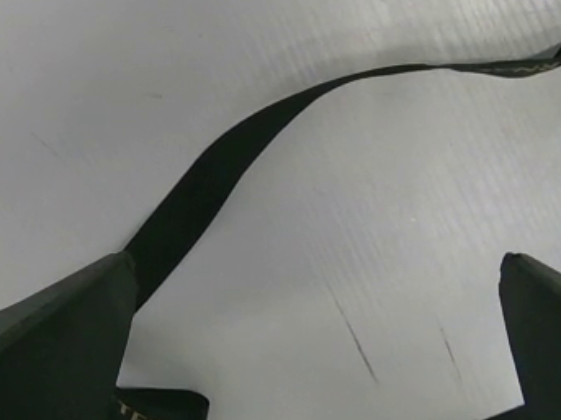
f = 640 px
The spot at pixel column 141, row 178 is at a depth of 30cm.
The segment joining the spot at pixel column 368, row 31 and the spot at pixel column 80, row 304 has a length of 20cm.
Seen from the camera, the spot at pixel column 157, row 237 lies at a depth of 30cm.
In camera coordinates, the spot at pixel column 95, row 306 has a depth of 13cm.
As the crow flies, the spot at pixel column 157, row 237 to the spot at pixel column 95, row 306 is 18cm.
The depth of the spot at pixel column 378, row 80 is 28cm.
